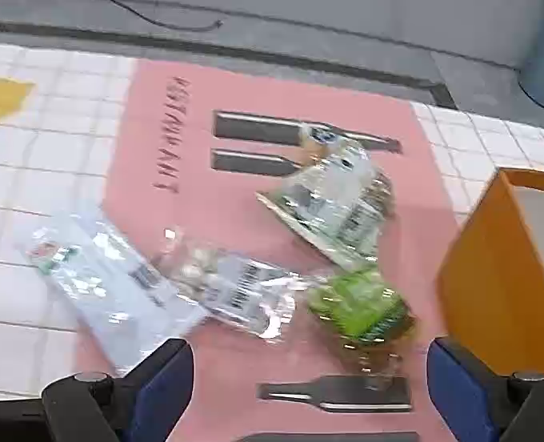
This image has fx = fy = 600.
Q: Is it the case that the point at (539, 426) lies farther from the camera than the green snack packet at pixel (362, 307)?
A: Nope
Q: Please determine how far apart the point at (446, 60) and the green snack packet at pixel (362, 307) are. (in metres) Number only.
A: 1.386
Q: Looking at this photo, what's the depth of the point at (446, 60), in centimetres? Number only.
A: 157.1
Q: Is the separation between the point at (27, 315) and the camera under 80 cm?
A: Yep
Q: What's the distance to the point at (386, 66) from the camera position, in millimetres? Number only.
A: 1465
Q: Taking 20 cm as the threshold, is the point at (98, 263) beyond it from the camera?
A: Yep
